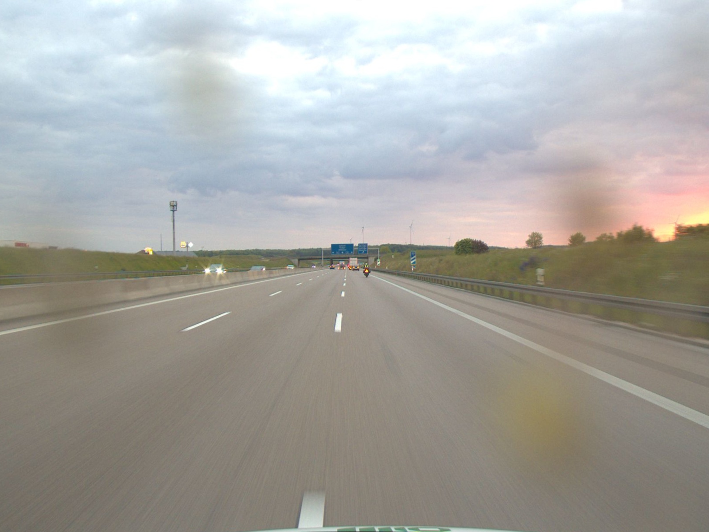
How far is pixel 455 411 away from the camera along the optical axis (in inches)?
290

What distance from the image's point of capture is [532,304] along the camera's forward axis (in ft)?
88.0

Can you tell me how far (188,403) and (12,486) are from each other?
9.37 ft

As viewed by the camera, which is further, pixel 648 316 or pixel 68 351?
pixel 648 316

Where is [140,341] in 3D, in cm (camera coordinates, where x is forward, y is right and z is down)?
(1369, -409, 137)

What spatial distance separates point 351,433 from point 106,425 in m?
2.30

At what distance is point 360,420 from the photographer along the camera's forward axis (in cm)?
692

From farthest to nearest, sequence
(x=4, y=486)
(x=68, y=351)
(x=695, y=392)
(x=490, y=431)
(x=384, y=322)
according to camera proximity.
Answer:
(x=384, y=322) → (x=68, y=351) → (x=695, y=392) → (x=490, y=431) → (x=4, y=486)

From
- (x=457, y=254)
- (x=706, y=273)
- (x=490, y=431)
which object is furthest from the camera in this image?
(x=457, y=254)

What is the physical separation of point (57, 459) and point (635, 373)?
7.71 metres

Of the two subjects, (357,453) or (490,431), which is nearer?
(357,453)

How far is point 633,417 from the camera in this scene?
7163 mm

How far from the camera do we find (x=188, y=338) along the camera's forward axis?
555 inches

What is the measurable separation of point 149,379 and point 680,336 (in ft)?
36.8

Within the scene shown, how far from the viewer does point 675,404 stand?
306 inches

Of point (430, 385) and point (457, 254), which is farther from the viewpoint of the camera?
point (457, 254)

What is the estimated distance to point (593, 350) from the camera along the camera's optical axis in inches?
497

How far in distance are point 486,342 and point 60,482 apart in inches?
390

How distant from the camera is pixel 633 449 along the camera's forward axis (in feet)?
19.2

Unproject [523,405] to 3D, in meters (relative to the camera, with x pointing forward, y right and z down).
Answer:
(7.68, 1.81, 1.43)

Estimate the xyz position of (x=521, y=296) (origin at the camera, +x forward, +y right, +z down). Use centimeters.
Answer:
(3056, 715, 125)

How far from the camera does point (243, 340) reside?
13874 millimetres

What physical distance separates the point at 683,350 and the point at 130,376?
369 inches
